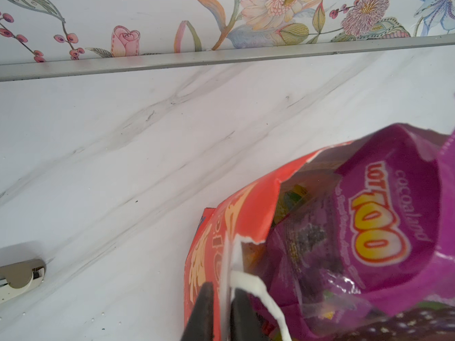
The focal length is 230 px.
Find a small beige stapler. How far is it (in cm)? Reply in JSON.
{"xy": [22, 276], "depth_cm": 25.9}
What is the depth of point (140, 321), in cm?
28.2
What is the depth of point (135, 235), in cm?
30.8
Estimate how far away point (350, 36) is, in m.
0.474
